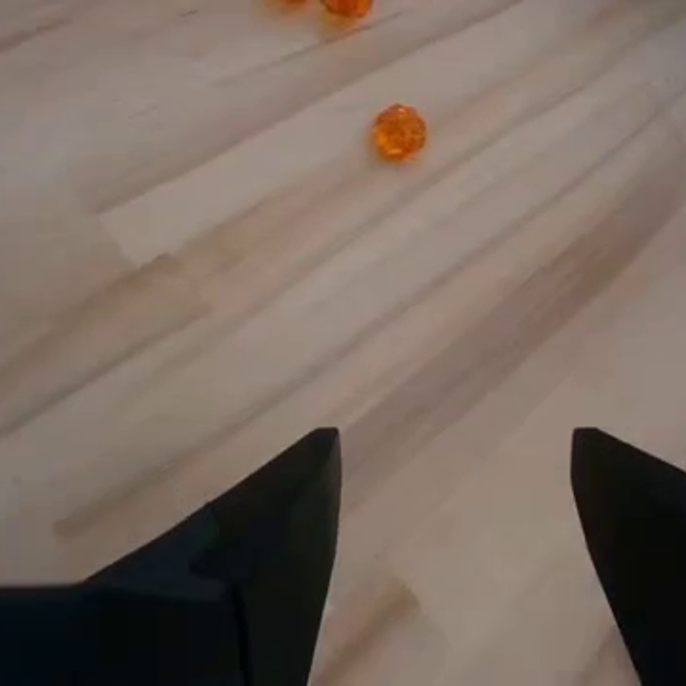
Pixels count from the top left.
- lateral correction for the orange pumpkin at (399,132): left
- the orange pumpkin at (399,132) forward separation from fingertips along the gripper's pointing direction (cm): 18.4
